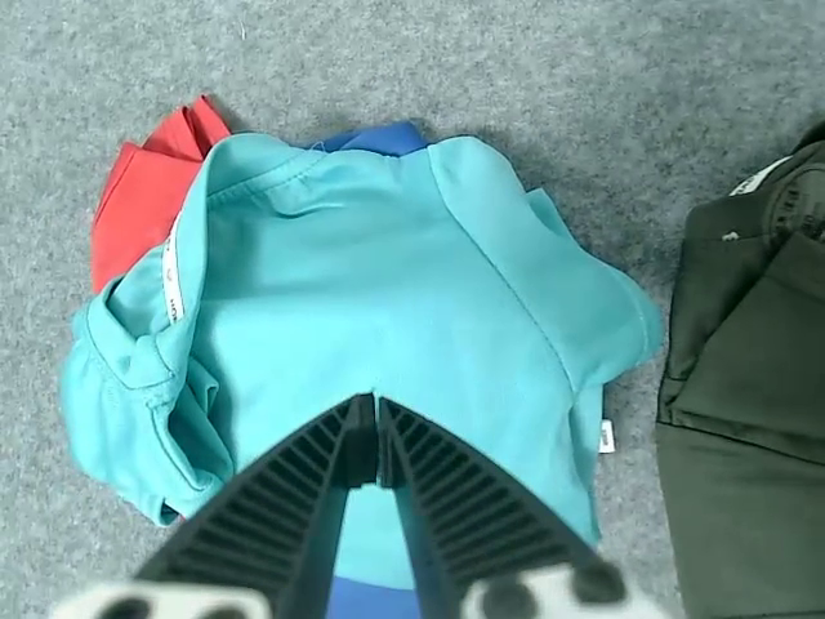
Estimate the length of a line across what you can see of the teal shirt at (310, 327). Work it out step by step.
Physical span: about 22.5 cm
Endpoints: (75, 316), (660, 344)
Apparent span = sqrt((660 - 75)^2 + (344 - 316)^2) = 586 px
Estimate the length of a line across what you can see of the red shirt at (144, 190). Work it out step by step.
Physical span: about 11.5 cm
Endpoints: (91, 279), (203, 95)
Apparent span = sqrt((203 - 91)^2 + (279 - 95)^2) = 215 px
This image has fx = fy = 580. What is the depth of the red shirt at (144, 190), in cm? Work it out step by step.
Depth = focal length * physical span / apparent span = 580 * 11.5 / 215 = 31.0 cm
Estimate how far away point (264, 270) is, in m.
0.223
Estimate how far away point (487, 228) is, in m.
0.209
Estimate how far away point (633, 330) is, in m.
0.203
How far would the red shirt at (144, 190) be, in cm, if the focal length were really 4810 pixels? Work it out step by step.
Depth = focal length * physical span / apparent span = 4810 * 11.5 / 215 = 257.3 cm
